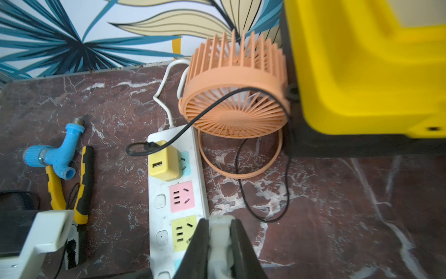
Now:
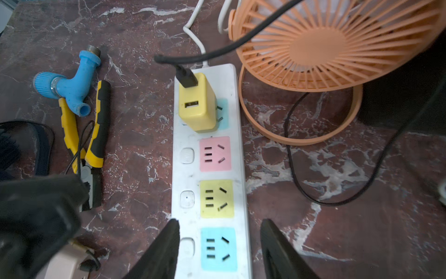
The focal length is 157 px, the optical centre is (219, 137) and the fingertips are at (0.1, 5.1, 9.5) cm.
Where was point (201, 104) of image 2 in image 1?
[164, 163]
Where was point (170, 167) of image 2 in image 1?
[147, 213]
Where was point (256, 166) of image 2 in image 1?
[217, 199]
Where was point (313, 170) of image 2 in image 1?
[258, 195]
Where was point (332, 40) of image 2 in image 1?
[242, 116]
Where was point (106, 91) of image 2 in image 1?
[90, 155]
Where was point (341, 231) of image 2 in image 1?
[283, 241]
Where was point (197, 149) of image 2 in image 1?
[168, 194]
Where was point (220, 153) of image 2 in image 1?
[186, 195]
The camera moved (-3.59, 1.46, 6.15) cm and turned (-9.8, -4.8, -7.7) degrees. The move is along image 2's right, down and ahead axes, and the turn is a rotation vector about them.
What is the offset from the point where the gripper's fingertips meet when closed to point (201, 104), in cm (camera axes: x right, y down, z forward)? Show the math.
Same point in image 1: (164, 163)
Lens distortion: small, but non-square pixels can throw off triangulation
Depth by eye ≈ 13.4 cm
Right of the camera = (x − centre x) × depth / focal length = (201 − 219) × 13.4 / 157 = -1.5 cm
Down from the camera = (y − centre y) × depth / focal length = (104 − 137) × 13.4 / 157 = -2.8 cm
From the fingertips = (right, down, depth) − fingertips = (-1.5, -2.8, 13.4) − (0.1, 5.1, 9.5) = (-1.6, -7.9, 3.9) cm
Would closing now pinch that exact spot? no
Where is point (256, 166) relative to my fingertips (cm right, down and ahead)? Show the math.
Same point in image 1: (217, 199)
Lens distortion: small
Without the rotation = (217, 199) rotated by (9.8, 4.8, 7.7) degrees = (224, 170)
Shift in x = 224 − 256 = -32 px
Pixels from centre = 224 − 219 = 5 px
Depth = (focal length × move right − pixels from centre × move ahead) / shift = (157 × (-3.59) − 5 × 6.15) / (-32) = (-563.63 − 30.75) / (-32) = -594.38 / (-32) = 18.6 cm
Right of the camera ≈ 4.4 cm
Down from the camera ≈ 3.1 cm
From the fingertips = (right, down, depth) − fingertips = (4.4, 3.1, 18.6) − (0.1, 5.1, 9.5) = (4.3, -2.0, 9.1) cm
Would closing now pinch that exact spot? no
